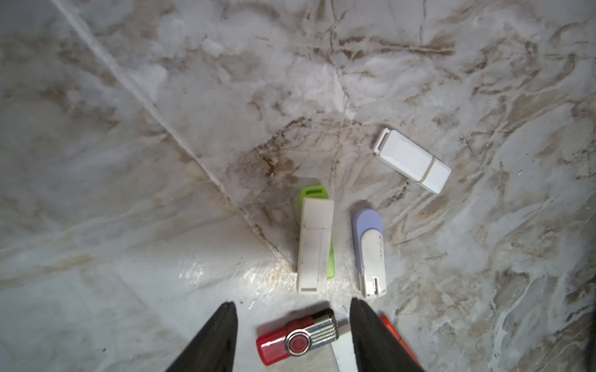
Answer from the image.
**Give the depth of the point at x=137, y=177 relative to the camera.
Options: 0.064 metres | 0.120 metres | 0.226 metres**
0.120 metres

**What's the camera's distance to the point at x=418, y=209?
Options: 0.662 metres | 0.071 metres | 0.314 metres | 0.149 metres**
0.149 metres

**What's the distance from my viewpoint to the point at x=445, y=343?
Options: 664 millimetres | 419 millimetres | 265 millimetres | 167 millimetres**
167 millimetres

